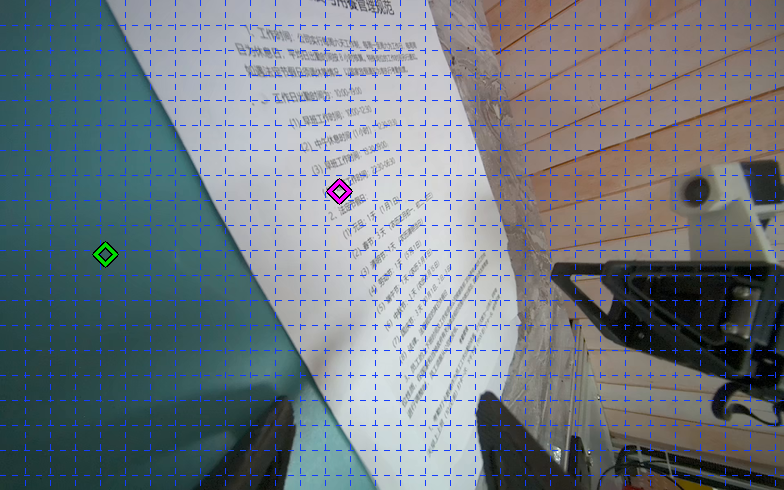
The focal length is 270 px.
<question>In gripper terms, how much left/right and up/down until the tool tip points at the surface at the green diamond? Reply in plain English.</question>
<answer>Before approaching the surface at the green diamond, the arm must first move 7.0 centimetres to the left and 5.6 centimetres up.</answer>
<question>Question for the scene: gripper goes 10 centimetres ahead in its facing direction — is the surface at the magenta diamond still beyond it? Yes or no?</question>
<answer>No.</answer>
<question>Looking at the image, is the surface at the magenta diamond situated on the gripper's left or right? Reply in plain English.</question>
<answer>For alignment with the surface at the magenta diamond, the direction of travel is left.</answer>
